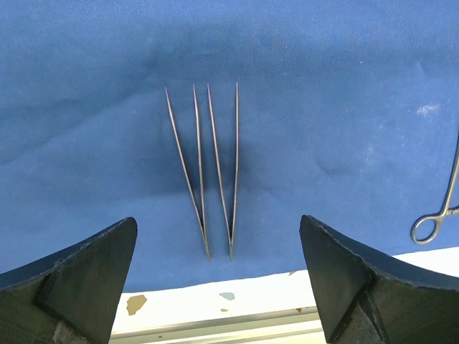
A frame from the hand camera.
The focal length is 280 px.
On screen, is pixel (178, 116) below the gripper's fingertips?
No.
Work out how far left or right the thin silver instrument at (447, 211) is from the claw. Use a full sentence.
Lining my fingers up with the thin silver instrument at (447, 211) takes a sideways move of 0.189 meters to the right.
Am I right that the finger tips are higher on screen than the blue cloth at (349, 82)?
No.
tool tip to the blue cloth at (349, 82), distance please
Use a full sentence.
Measured at the fingertips, my distance to the blue cloth is 0.120 meters.
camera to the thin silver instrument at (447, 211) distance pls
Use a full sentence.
The depth of the thin silver instrument at (447, 211) is 0.234 meters.
